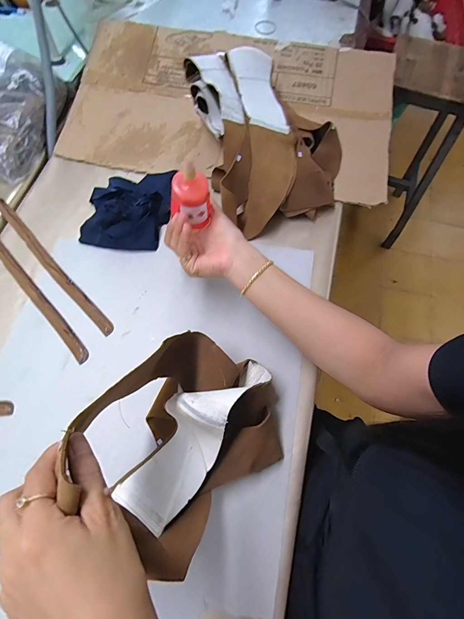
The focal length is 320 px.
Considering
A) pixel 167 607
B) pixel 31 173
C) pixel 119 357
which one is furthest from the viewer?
pixel 31 173

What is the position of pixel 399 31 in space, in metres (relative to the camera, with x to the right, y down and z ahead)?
(0.537, -0.888, 1.025)

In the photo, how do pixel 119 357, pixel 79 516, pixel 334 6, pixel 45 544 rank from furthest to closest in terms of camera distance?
pixel 334 6
pixel 119 357
pixel 79 516
pixel 45 544

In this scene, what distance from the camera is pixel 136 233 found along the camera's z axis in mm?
487

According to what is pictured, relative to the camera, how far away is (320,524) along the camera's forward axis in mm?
353

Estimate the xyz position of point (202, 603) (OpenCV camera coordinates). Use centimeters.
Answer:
(-3.0, 30.4, 33.1)

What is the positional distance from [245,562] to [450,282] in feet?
4.723

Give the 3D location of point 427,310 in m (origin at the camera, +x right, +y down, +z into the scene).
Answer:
(0.784, 0.005, 1.282)

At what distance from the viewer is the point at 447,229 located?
1.420 m

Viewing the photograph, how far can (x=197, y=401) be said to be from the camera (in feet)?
1.082

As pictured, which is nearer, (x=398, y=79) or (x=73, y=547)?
(x=73, y=547)

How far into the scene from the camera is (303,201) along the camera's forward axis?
51.1 cm

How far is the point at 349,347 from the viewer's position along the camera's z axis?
1.201ft

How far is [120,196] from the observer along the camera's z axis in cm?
50.5

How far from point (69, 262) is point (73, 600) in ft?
1.387

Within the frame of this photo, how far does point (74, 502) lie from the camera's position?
0.676 ft

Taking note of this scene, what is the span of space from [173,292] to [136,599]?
0.345 metres

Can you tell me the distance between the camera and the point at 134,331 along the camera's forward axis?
44.9 centimetres

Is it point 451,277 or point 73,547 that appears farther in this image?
point 451,277

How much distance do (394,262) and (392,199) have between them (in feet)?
0.960

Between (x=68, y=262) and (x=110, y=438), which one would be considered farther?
(x=68, y=262)

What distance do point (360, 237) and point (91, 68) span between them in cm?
114.9

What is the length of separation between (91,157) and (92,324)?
0.320 meters
